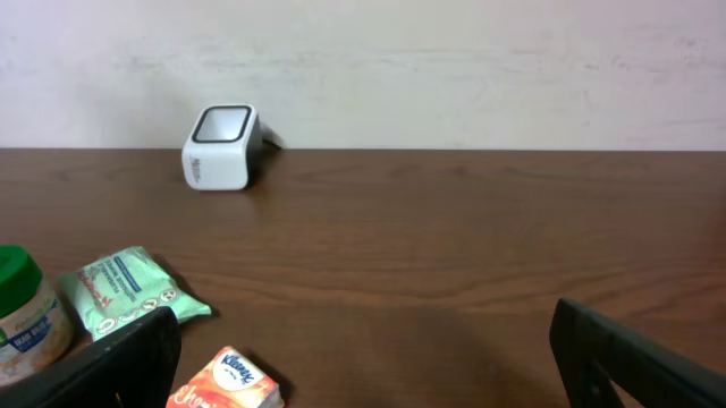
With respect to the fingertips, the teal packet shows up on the left side of the frame.
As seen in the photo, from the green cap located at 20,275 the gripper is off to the right.
